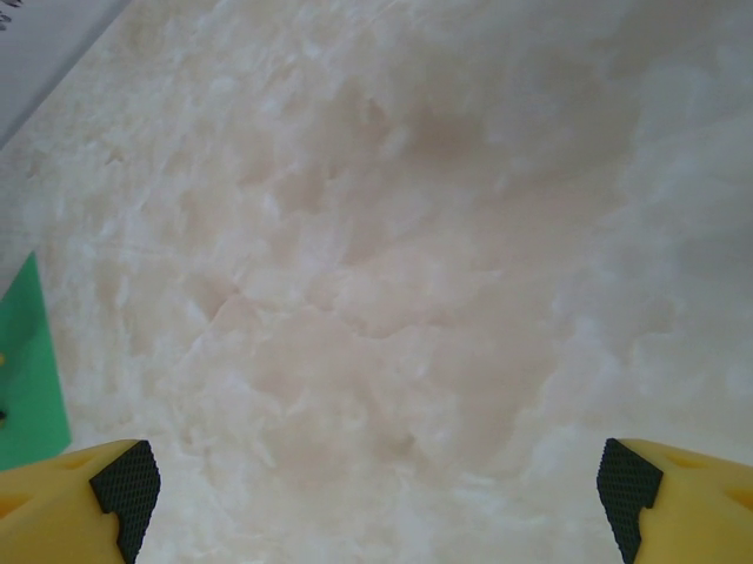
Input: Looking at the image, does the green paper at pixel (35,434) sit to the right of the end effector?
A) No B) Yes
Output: A)
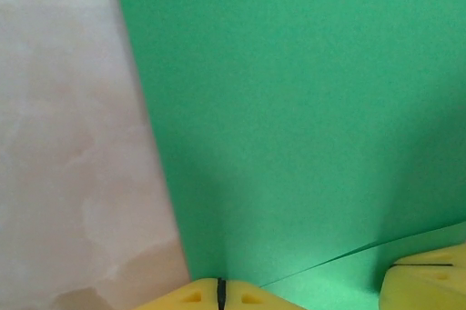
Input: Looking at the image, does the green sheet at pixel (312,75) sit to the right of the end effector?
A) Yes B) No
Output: A)
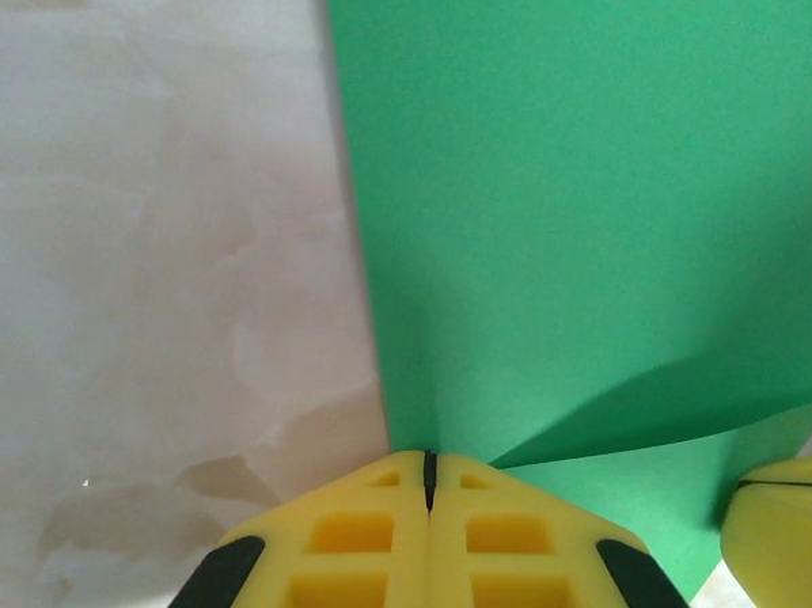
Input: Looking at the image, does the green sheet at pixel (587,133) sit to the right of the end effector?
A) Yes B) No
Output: A)
